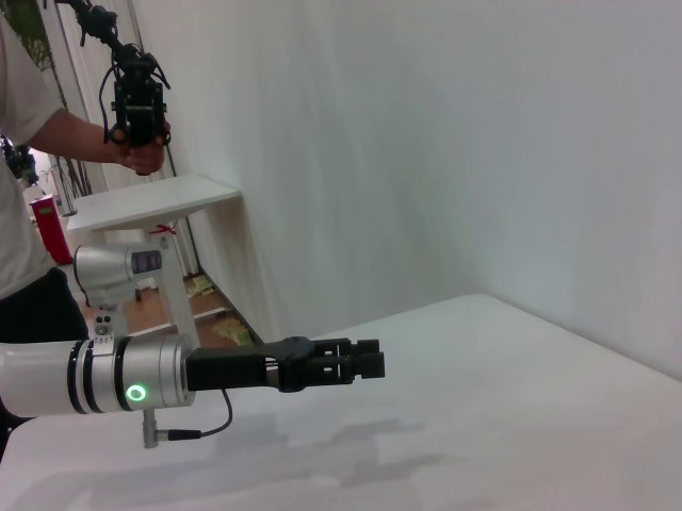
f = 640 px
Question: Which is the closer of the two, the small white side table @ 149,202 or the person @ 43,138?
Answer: Closer: the person

